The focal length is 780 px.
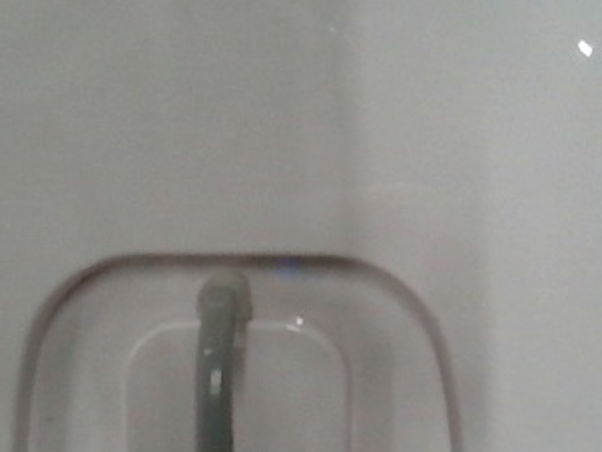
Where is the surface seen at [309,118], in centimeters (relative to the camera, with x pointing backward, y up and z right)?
(-15.9, 2.1, 0.2)

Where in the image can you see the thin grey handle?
(218, 425)

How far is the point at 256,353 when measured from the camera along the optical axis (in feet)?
0.529

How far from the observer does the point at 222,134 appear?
159 millimetres

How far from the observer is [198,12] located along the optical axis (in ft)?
0.522

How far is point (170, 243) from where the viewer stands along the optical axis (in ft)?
0.527

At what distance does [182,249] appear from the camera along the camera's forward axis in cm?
16.0

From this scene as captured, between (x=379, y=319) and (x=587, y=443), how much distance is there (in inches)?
1.97

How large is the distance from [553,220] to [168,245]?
7.8 centimetres

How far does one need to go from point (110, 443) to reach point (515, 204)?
0.326 feet

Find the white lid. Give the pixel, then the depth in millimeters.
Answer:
(567, 227), 157 millimeters

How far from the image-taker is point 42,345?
0.165 meters

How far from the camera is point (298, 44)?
0.159 meters

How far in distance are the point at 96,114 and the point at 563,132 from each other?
94 millimetres

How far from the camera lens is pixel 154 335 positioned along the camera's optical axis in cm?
16.3

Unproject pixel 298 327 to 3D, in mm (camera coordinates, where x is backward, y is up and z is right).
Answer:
(-161, -22, -1)
